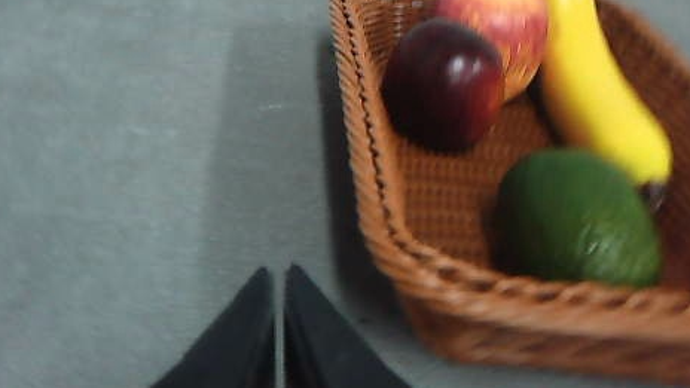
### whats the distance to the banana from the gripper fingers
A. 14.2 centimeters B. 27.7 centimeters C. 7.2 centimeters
B

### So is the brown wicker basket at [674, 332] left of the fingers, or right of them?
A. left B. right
B

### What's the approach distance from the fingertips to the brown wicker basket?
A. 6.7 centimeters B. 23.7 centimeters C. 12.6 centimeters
A

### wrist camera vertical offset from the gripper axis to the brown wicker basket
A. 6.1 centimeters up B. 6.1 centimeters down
B

